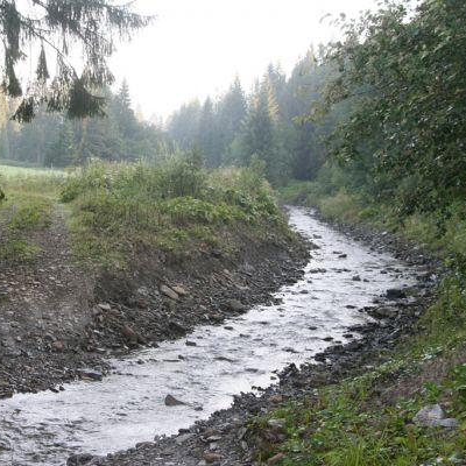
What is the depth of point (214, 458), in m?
5.57
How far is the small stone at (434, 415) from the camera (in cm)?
465.6
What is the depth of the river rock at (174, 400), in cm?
764.5
